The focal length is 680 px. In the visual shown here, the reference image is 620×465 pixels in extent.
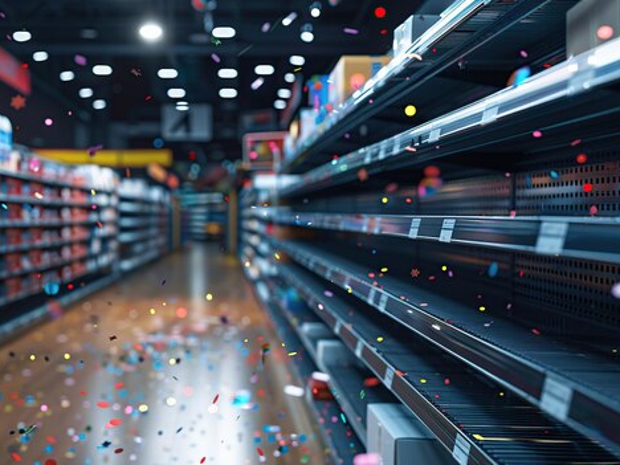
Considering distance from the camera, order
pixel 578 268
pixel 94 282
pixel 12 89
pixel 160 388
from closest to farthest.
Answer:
pixel 578 268
pixel 160 388
pixel 12 89
pixel 94 282

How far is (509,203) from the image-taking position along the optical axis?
2.82 m

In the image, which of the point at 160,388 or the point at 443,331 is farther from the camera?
the point at 160,388

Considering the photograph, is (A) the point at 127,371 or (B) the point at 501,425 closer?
(B) the point at 501,425

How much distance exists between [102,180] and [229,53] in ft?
12.0

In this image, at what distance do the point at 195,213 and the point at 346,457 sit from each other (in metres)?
34.4

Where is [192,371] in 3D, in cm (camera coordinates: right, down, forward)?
(-88, 104, 509)

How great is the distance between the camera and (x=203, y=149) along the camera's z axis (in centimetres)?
2081

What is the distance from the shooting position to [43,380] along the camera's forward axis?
15.7 feet

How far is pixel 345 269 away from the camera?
3.80 metres

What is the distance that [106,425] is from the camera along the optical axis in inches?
147

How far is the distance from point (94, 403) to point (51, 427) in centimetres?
53

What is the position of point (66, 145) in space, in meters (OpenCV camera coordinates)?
(-5.64, -2.03, 15.65)

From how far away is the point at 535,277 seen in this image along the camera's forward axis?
249 centimetres

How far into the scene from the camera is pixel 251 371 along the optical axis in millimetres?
5166

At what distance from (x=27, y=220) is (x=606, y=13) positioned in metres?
6.94

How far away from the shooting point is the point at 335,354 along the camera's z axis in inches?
165

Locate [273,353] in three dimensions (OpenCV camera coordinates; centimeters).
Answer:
(-32, 104, 591)

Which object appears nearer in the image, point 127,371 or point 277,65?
point 127,371

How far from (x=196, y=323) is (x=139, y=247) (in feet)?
32.1

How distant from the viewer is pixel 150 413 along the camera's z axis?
396cm

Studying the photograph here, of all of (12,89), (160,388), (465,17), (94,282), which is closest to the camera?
(465,17)

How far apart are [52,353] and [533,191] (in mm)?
4713
